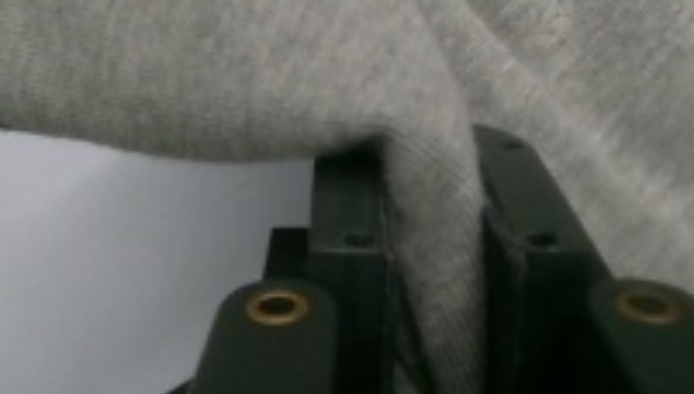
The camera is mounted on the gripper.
Estimate the distance from the camera to the point at (616, 171). A rough figure will do. 5 in.
Which is closer to where the photo was taken from, the point at (22, 309) or the point at (498, 343)? The point at (498, 343).
Say the depth of the point at (236, 1). A rough figure will do. 3 in.
The point at (326, 32) is how far from the camera? A rough figure will do. 3 in.
the point at (681, 250) further than 3 in from cam
Reply YES or NO. YES.
